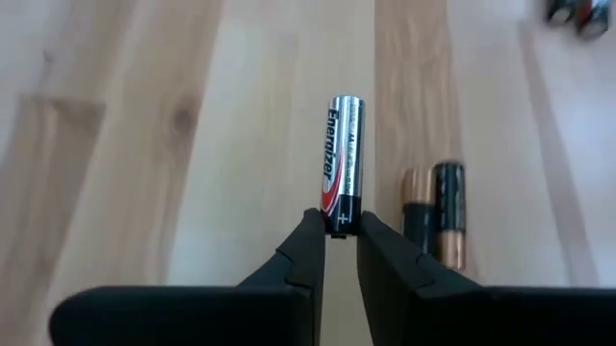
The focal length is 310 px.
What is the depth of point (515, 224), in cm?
14.7
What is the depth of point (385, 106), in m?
0.158
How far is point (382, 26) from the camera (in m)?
0.173
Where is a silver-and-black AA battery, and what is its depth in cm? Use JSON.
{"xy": [341, 197], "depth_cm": 10.0}
